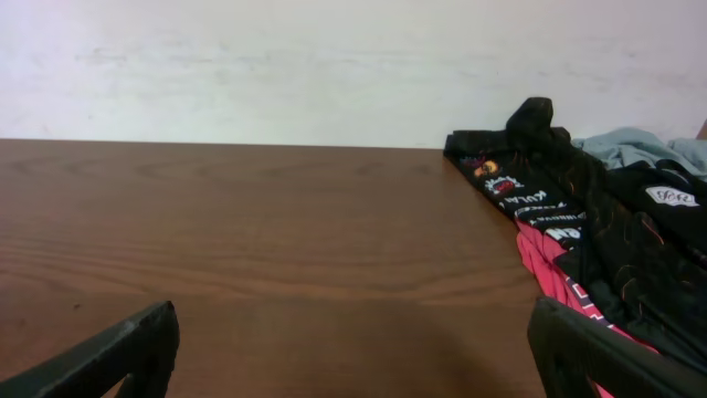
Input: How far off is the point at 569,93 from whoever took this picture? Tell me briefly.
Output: The camera is 21.8 inches from the point at 569,93.
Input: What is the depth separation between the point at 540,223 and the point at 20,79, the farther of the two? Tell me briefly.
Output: The gap is 8.1 inches.
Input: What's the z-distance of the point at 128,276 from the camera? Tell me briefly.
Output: I'd say 13.4 inches.
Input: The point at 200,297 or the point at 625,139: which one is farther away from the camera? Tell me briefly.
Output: The point at 625,139 is the more distant one.
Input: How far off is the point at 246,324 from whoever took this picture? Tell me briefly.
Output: Depth: 11.7 inches.
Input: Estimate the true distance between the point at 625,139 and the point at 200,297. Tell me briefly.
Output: Best guess: 25.3 inches.
